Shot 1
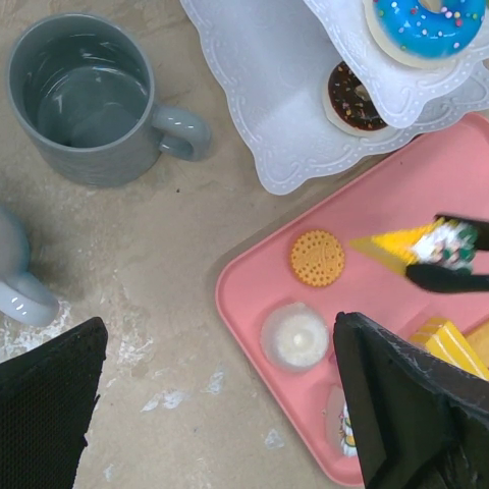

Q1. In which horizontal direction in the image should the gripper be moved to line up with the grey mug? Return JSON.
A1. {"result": "left"}

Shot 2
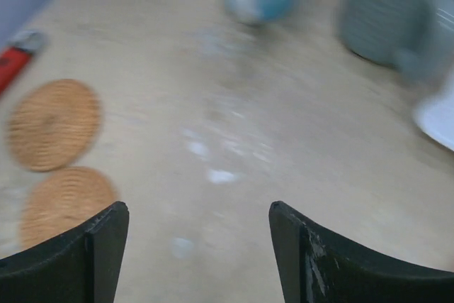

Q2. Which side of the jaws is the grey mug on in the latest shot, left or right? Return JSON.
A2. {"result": "right"}

